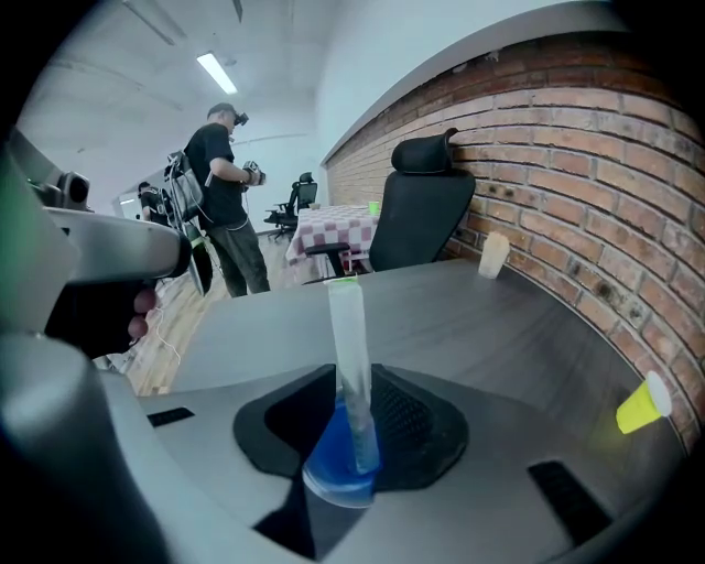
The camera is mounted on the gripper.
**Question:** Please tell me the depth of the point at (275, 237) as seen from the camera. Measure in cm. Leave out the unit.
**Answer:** 303.7

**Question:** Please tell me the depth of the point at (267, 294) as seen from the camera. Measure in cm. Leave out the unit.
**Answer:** 32.0

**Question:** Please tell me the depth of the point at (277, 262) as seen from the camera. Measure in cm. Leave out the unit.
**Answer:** 222.9

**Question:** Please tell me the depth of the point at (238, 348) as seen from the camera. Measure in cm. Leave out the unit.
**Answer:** 20.4

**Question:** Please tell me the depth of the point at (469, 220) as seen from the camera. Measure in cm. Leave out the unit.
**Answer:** 48.8

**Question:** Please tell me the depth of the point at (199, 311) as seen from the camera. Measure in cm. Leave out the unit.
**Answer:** 136.0

